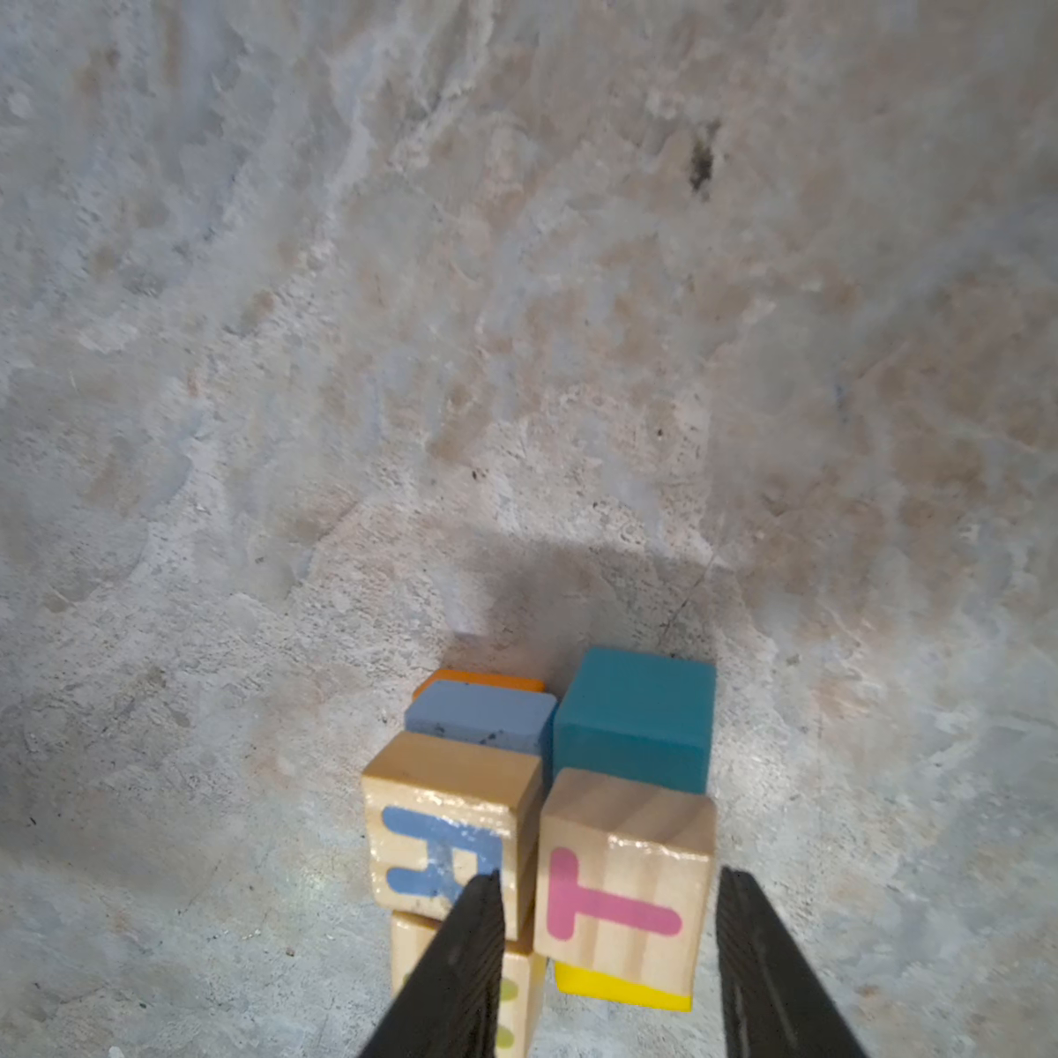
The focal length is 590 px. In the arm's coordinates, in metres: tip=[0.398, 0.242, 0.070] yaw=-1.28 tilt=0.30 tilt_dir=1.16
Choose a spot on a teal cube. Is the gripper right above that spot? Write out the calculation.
Teal cube: pixel (635, 714)
Where the gripper would land: (609, 877)
Gap right in the picture ≈ 0.000 m
Gap up in the picture ≈ 0.019 m
Picture right, in the arm's axes = (cos(yaw), sin(yaw)) = (cos(-1.28), sin(-1.28)) = (0.287, -0.958)
Picture up, in the arm's axes = (-sin(yaw), cos(yaw)) = (0.958, 0.287)
Move = gap right × picture right + gap up × picture up = 0.000 × (0.287, -0.958) + 0.019 × (0.958, 0.287) = (0.018, 0.005) m
Target = tip + move = (0.398, 0.242) + (0.018, 0.005) = (0.416, 0.247) m
Length of the move = √(0.018² + 0.005²) = 0.019 m
Lined up (within 0.02 m)? 0.019 < 0.02, so yes
